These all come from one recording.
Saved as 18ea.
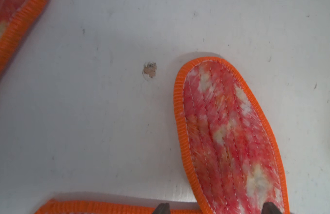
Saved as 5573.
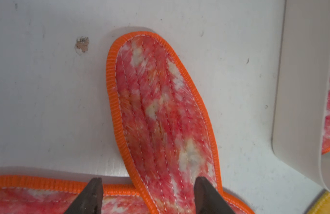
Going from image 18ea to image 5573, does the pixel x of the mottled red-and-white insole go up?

no

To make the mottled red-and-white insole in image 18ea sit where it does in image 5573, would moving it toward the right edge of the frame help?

no

